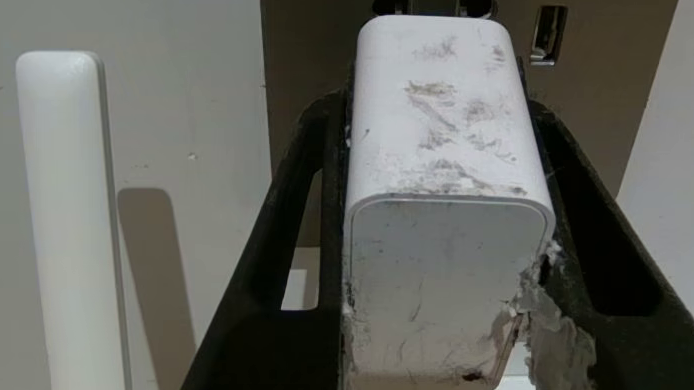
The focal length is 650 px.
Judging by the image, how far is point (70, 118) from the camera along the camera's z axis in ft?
0.360

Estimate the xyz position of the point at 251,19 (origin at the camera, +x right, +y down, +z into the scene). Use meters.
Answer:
(-0.020, -0.038, 0.137)

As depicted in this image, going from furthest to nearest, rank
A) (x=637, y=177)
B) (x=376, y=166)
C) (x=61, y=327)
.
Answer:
(x=637, y=177)
(x=61, y=327)
(x=376, y=166)

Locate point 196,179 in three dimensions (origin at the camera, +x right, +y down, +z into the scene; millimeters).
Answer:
(-37, -4, 161)

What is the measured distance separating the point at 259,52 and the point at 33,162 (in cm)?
5.2

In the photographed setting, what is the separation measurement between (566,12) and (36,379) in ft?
0.594

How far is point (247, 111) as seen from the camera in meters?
0.150

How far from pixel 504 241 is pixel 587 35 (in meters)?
0.060

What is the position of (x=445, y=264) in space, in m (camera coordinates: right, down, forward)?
(0.015, 0.010, 0.099)

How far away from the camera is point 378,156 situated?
9.6 centimetres

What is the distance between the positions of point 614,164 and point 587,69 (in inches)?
1.14

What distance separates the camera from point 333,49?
0.433 feet

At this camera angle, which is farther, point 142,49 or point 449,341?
point 142,49

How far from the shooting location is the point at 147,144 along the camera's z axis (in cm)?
15.5

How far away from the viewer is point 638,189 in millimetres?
165

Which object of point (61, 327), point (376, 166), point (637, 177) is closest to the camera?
point (376, 166)

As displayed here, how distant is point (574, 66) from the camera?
0.445ft

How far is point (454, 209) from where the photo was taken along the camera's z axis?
0.092m

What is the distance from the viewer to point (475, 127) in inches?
3.91

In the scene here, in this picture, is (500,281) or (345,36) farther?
(345,36)

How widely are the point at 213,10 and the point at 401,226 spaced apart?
7.1 cm

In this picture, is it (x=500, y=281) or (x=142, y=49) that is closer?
(x=500, y=281)
